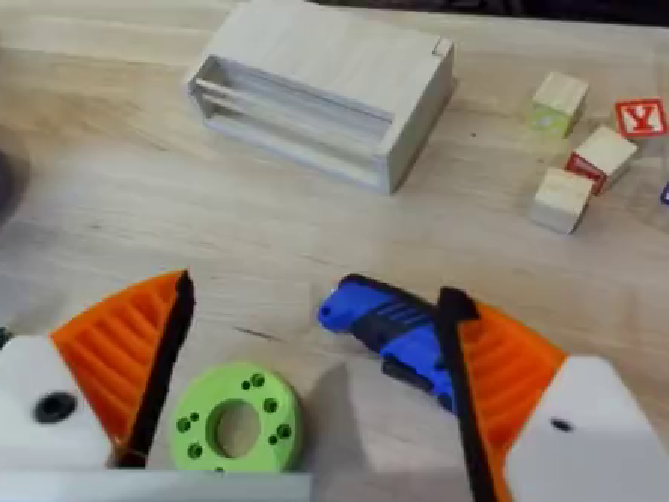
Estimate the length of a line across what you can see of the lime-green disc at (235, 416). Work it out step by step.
True span: about 8.7 cm
Edges: (174, 415), (300, 418)
Apparent span = sqrt((300 - 174)^2 + (418 - 415)^2) = 126 px
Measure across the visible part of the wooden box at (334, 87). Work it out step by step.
True span: about 19.1 cm
Edges: (210, 43), (435, 123)
Apparent span = sqrt((435 - 210)^2 + (123 - 43)^2) = 239 px
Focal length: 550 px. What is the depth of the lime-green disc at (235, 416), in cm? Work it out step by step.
Distance = focal length * true span / apparent span = 550 * 8.7 / 126 = 38.0 cm
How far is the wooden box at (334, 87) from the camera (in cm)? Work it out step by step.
Distance = focal length * true span / apparent span = 550 * 19.1 / 239 = 44.0 cm
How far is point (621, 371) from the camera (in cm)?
34.6
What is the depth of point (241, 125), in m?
0.466
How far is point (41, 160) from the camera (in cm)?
50.8
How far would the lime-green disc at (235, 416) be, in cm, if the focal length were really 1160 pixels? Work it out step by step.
Distance = focal length * true span / apparent span = 1160 * 8.7 / 126 = 80.1 cm
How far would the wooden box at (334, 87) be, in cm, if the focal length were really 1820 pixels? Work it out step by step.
Distance = focal length * true span / apparent span = 1820 * 19.1 / 239 = 145.4 cm
